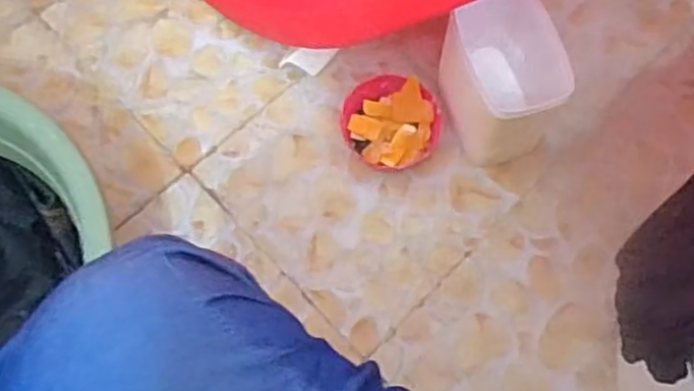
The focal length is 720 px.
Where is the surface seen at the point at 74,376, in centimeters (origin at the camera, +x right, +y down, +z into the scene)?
(-10.7, 7.0, 30.0)

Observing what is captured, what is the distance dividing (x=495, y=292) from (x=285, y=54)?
0.385 m

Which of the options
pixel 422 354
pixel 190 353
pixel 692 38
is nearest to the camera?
pixel 190 353

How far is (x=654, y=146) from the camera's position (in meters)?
0.875

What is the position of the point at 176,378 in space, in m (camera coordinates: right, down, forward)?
(-0.067, 0.072, 0.302)

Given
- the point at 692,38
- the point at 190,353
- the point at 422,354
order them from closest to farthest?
the point at 190,353 → the point at 422,354 → the point at 692,38

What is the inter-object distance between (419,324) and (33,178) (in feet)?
1.425

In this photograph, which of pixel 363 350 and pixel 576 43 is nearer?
pixel 363 350

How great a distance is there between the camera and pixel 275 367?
32.2 cm

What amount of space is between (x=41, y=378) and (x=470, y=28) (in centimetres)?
70.3

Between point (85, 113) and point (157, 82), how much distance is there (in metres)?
0.091

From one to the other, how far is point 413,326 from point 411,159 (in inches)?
7.54

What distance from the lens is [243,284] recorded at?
36.4 cm

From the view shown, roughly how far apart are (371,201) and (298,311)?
0.151m

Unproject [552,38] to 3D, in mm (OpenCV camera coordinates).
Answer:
(220, -168, 746)

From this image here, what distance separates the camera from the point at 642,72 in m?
0.900

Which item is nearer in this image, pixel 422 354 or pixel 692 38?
pixel 422 354

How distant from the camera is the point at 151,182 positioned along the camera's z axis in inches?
33.72

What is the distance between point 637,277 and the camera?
1.533ft

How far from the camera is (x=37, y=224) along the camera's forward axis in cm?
77.0

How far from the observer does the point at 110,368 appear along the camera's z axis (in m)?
0.299

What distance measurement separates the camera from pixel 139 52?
36.12 inches
